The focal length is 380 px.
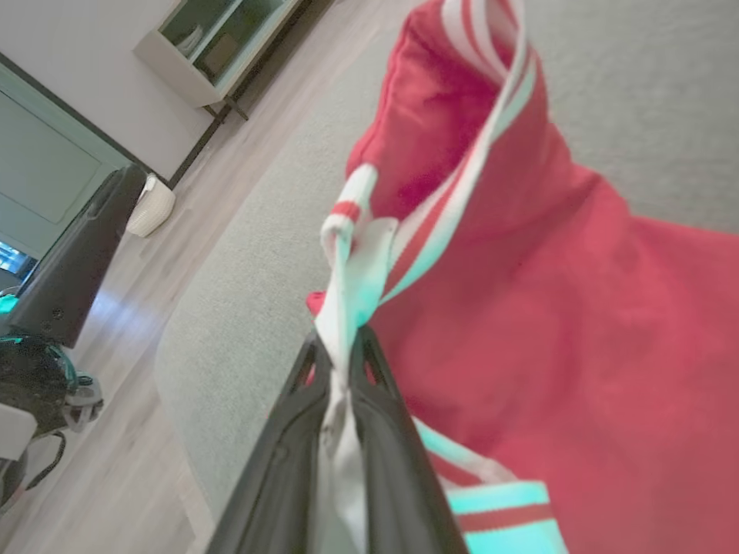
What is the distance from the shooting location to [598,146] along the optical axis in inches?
7.28

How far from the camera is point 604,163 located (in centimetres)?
17.8

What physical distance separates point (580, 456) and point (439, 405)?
0.047 metres

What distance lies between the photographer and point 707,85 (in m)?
0.169

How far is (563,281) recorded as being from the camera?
150 millimetres

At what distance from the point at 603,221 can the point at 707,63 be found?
9.3cm

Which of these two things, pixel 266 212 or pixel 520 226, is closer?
pixel 520 226

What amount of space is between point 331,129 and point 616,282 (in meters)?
0.345

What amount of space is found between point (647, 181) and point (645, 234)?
0.029 metres

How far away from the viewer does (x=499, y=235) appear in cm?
15.6

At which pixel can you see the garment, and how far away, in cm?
(613, 307), 13.7 cm

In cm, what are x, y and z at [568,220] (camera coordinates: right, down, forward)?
(8.0, -2.2, 16.1)

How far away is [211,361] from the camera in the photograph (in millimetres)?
323

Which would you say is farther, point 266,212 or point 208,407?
point 266,212

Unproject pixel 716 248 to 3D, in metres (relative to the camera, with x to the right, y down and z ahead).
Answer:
(0.114, -0.009, 0.131)

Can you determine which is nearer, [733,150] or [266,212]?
[733,150]

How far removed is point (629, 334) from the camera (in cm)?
13.1

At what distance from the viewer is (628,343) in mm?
129
